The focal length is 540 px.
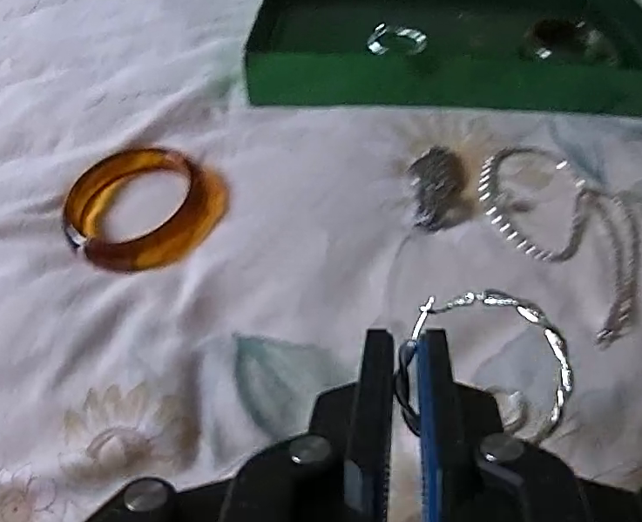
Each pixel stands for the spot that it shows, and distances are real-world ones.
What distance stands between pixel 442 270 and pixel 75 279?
163mm

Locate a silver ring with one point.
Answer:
(397, 41)

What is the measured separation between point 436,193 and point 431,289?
5.8 centimetres

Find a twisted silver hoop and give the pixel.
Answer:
(545,357)

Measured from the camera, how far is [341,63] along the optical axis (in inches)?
10.92

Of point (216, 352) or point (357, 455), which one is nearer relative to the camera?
point (357, 455)

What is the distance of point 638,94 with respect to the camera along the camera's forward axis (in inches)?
10.84

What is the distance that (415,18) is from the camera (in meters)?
0.372

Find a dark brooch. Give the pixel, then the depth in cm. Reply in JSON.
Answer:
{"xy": [436, 183], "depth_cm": 25.3}

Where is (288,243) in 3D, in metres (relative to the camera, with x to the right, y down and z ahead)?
(-0.014, -0.007, 0.234)

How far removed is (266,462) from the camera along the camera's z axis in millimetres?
81

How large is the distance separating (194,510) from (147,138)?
0.248 metres

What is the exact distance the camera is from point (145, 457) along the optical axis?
17.8 cm

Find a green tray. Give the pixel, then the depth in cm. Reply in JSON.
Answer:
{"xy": [476, 91], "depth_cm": 28.5}

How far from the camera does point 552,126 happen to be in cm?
28.1

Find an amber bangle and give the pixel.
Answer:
[145, 209]

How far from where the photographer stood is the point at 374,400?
94 mm

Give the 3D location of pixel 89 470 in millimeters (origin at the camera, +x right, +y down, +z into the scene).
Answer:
(-87, 78, 174)

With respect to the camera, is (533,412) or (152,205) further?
(152,205)

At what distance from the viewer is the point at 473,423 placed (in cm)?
8.8

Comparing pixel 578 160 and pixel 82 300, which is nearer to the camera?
pixel 82 300

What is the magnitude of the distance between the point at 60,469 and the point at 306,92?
22.8 centimetres
